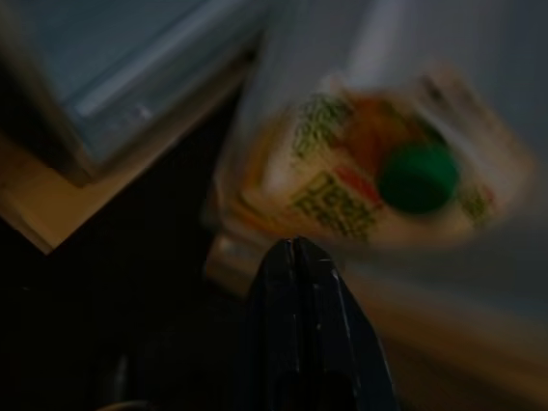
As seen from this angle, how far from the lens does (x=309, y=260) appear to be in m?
0.09

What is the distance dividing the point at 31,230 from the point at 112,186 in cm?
12.4

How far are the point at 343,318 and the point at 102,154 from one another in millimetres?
499

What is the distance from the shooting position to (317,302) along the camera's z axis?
76 millimetres

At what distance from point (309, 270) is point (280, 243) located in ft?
0.08

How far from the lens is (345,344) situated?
0.07 meters

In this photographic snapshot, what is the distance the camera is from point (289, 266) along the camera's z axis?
88 mm

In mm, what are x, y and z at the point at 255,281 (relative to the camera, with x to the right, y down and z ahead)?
(-4, 17, 86)

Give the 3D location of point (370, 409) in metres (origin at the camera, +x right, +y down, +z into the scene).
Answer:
(0.015, 0.032, 0.059)

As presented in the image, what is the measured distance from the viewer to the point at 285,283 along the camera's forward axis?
3.23 inches

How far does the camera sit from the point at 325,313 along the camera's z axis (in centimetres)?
7.4

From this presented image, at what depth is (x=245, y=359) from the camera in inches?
2.66

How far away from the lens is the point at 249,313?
78 mm

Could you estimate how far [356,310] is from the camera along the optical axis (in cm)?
7.7

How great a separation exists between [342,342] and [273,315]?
1.4cm

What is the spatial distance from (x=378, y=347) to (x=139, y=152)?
564 mm

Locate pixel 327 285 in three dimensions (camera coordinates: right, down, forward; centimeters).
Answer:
(1.1, 1.7, 8.1)
